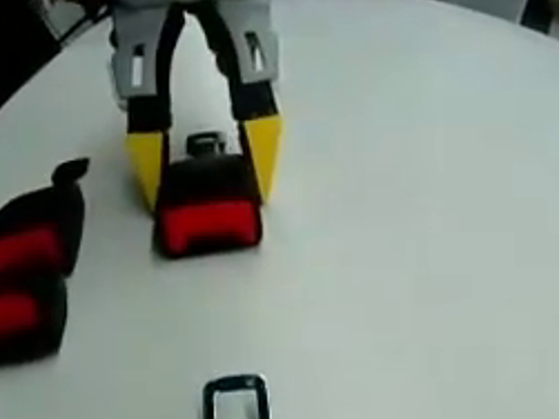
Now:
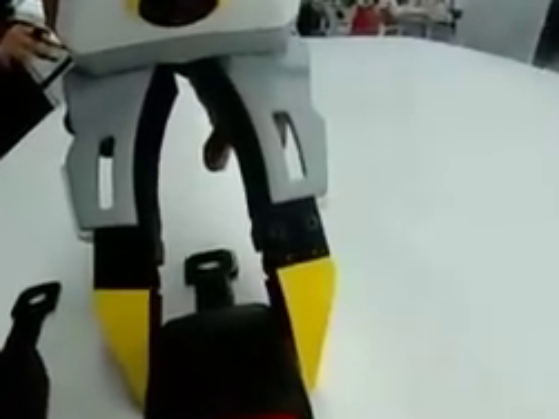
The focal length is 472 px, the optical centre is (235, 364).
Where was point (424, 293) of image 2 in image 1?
[361, 159]
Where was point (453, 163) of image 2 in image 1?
[408, 88]
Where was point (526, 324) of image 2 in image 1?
[437, 180]
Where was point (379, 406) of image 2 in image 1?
[318, 213]
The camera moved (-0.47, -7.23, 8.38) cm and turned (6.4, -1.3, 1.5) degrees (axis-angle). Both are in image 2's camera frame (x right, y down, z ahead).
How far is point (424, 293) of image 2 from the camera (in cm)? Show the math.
Same point in image 1: (361, 159)
Lens distortion: too large to triangulate
Depth by eye ≈ 21.7 cm
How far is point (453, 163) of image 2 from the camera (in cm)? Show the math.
Same point in image 1: (408, 88)
Lens distortion: too large to triangulate
Depth by eye ≈ 34.6 cm
